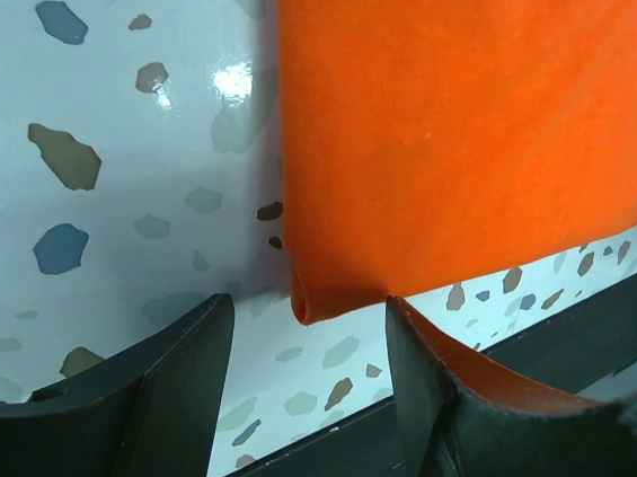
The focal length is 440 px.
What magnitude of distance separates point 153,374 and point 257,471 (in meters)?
0.154

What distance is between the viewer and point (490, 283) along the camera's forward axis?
0.227m

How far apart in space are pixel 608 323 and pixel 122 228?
13.70 inches

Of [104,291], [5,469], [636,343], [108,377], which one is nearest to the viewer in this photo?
[5,469]

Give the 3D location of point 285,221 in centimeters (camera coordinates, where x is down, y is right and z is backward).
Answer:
(-0.5, -1.0, -13.5)

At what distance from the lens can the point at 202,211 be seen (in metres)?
0.132

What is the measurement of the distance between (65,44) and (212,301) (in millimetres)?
75

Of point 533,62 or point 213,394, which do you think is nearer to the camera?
point 213,394

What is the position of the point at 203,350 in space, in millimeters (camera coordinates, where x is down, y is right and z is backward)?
(28, -28, -110)

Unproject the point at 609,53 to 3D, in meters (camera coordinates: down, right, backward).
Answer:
(-0.069, 0.108, -0.157)

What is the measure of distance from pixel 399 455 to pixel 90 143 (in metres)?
0.248

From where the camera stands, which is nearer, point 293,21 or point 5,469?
point 5,469

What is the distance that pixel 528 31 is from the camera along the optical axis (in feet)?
0.438

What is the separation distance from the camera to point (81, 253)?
0.122 m

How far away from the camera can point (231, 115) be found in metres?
0.121

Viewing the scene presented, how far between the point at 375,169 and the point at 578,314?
9.41 inches

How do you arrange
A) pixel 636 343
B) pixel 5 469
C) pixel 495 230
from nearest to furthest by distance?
pixel 5 469, pixel 495 230, pixel 636 343

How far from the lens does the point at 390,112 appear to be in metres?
0.128

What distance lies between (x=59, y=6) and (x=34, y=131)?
2.8 centimetres

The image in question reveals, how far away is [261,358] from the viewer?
0.175 meters

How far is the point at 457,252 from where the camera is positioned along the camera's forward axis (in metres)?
0.173

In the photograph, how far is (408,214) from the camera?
0.495ft

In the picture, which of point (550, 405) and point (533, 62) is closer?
point (550, 405)
